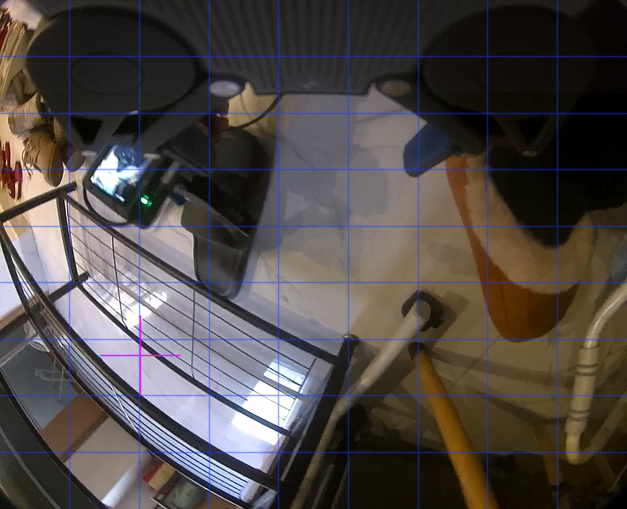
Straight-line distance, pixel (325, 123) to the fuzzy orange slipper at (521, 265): 25.6 cm.
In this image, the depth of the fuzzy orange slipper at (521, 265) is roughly 19.4 cm.
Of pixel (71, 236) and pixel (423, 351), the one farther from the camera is pixel (71, 236).
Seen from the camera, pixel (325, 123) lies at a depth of 32.1 cm.
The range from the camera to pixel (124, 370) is 94.9 cm.
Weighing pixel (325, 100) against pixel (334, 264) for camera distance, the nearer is pixel (325, 100).
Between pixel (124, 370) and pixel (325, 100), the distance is 124.2 cm.
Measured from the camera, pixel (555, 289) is 18.1 cm away.
